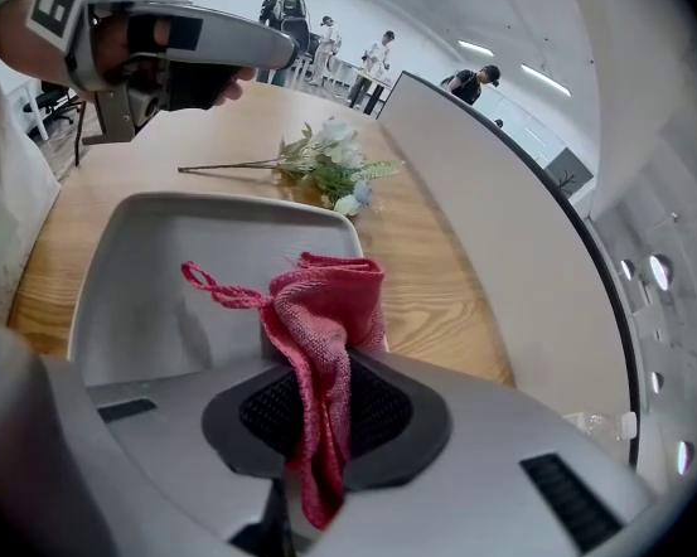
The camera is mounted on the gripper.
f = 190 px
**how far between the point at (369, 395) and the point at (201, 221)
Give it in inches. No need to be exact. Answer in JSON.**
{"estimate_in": 6}

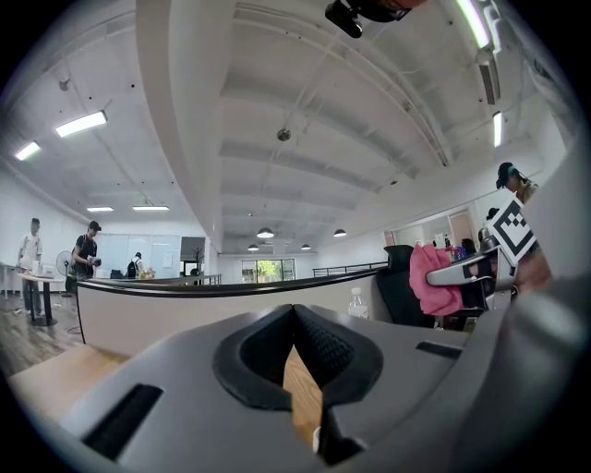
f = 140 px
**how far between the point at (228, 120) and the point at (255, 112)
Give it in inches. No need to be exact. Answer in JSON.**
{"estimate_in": 20}

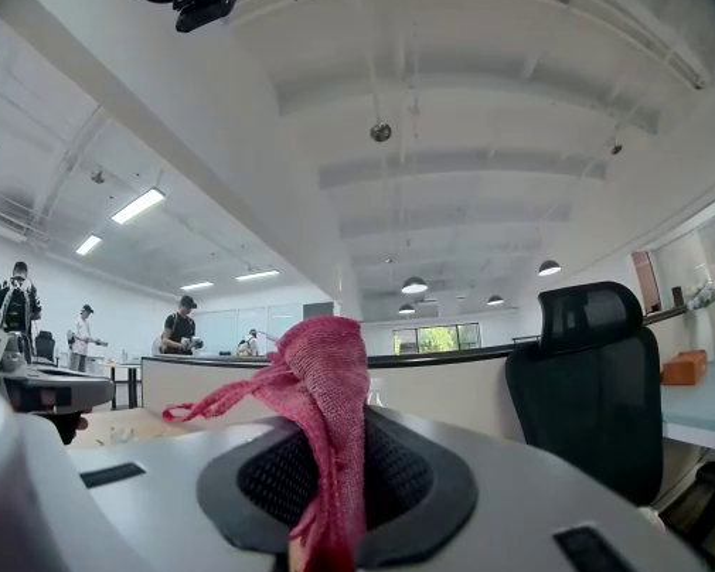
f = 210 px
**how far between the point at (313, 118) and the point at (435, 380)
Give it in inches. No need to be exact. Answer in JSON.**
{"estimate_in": 113}

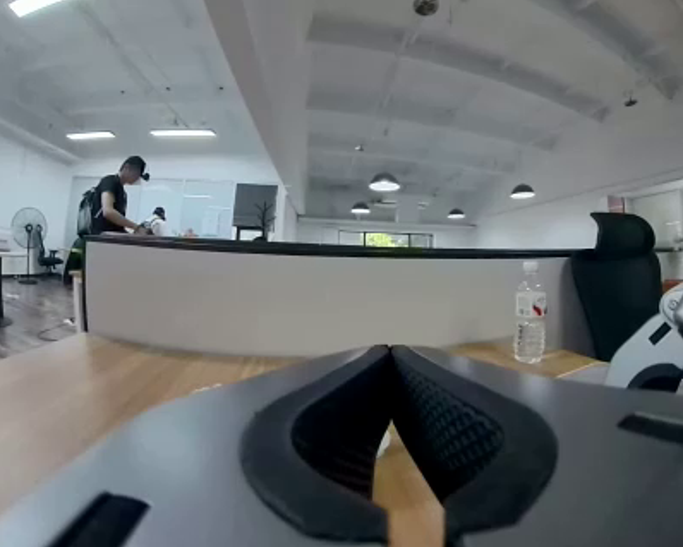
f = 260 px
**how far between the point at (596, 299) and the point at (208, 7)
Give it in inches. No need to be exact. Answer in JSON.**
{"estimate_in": 81}

